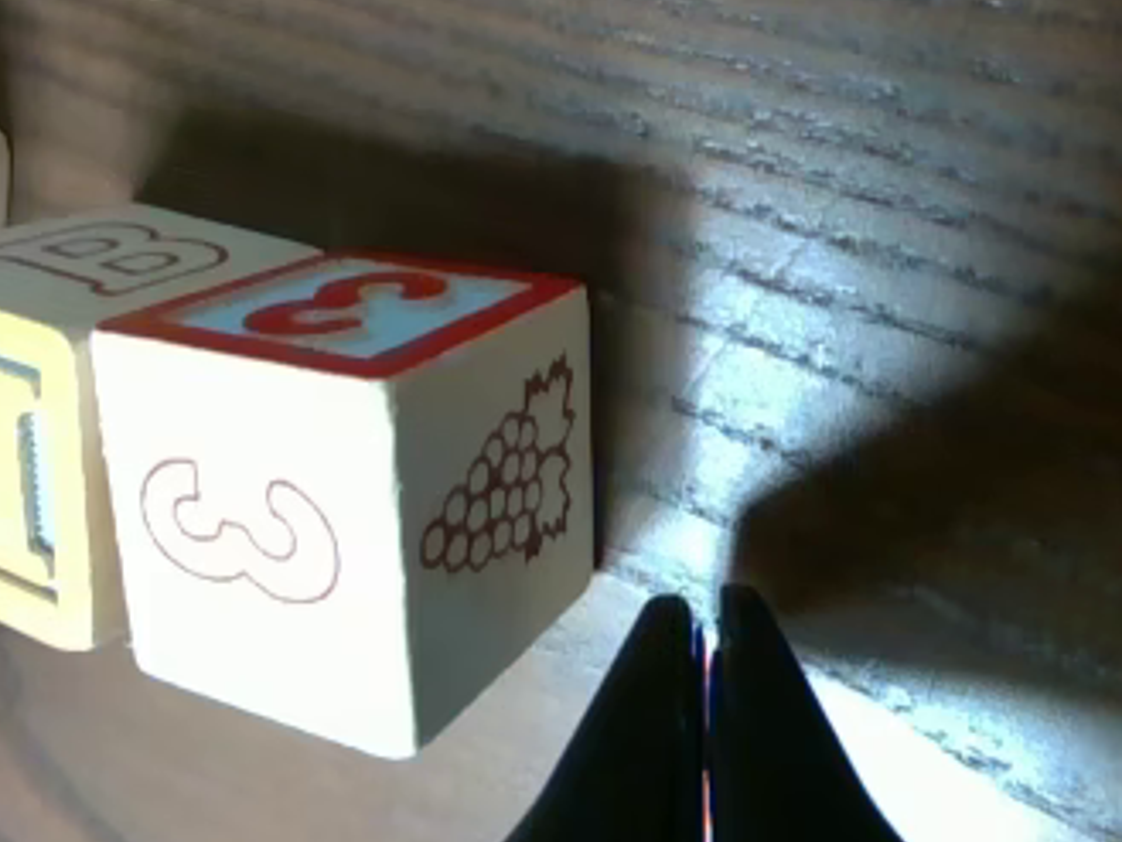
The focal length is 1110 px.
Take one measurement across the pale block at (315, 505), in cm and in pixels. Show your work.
True span ≈ 4.0 cm
Opposite edges: (114, 510), (591, 500)
Span in the image = √((591 − 114)² + (510 − 500)²) = 477 px
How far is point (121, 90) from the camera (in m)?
0.12
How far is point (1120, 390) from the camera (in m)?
0.08
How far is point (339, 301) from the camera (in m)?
0.09
